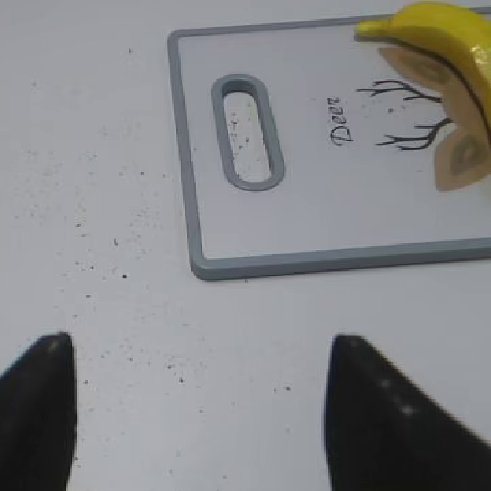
> Work out how much the end effector should move sideways and vertically to point at the banana at 487,56.
194 millimetres to the right and 9 millimetres up in the tool frame.
> Is the banana at 487,56 beyond where the jaws end up after a 240 millimetres advance along their pointing direction?
yep
